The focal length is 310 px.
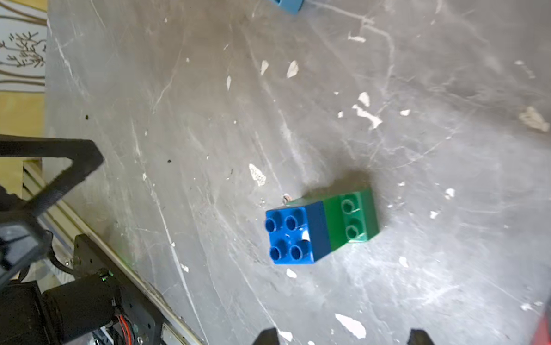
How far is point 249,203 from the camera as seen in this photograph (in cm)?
29.3

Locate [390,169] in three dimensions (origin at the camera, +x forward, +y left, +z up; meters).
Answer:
(0.203, -0.080, 0.002)

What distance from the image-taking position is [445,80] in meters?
0.175

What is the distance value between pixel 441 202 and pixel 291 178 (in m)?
0.119

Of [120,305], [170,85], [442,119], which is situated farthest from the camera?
[120,305]

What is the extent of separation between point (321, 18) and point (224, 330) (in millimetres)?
288

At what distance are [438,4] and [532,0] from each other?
0.049 metres

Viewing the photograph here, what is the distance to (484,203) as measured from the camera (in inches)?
6.57

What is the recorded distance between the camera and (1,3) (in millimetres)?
501

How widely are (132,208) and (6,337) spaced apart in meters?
0.150

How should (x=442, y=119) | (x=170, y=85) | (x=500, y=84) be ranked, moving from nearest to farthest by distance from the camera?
(x=500, y=84) < (x=442, y=119) < (x=170, y=85)

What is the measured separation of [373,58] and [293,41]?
0.232ft

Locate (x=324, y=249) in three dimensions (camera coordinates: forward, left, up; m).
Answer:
(0.191, -0.032, -0.044)

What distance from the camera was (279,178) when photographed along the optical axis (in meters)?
0.267

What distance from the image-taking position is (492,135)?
0.161 m

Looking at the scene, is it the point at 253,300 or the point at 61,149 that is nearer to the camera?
the point at 61,149

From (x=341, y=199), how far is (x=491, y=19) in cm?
13.5

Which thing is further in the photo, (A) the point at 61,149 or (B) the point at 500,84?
(A) the point at 61,149

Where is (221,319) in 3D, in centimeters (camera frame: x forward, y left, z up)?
(33.4, 5.1, -13.8)

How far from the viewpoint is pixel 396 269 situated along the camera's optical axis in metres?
0.207

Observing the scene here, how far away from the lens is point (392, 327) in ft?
0.698

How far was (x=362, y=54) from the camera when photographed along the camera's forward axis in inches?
8.26
